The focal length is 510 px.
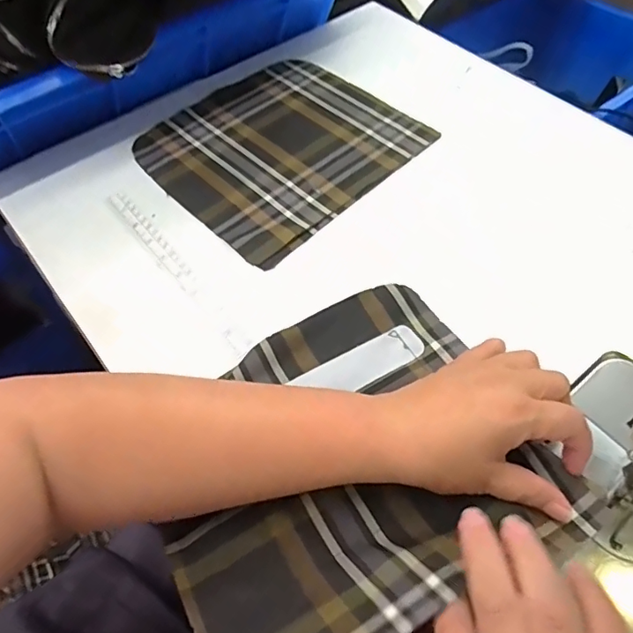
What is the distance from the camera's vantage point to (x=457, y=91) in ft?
1.877

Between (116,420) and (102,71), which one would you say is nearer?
(116,420)

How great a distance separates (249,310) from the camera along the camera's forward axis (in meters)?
0.414

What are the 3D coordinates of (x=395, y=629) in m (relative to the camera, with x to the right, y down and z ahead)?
(0.038, 0.151, 0.245)

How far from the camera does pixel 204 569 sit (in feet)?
0.995

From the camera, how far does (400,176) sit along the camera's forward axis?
49.8 centimetres

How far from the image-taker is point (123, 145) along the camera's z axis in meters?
0.541

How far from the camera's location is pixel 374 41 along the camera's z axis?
0.625 meters

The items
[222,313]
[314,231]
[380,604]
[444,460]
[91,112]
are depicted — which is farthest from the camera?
[91,112]

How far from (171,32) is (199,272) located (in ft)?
0.869

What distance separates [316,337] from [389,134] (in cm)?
26.3

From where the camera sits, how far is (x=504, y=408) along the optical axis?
299mm

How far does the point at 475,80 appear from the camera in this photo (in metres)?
0.581

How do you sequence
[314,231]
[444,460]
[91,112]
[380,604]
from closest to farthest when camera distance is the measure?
[380,604]
[444,460]
[314,231]
[91,112]

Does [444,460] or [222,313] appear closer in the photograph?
[444,460]

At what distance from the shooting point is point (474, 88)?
574 millimetres

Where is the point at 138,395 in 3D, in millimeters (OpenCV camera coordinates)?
(-101, 45, 289)

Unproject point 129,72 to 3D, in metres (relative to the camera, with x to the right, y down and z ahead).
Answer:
(-0.185, -0.241, 0.499)

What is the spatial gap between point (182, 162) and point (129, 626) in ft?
1.399

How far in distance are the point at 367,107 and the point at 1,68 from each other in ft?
1.162

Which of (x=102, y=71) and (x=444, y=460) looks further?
(x=102, y=71)

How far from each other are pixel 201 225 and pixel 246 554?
28.6 cm

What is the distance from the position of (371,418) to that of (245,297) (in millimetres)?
167
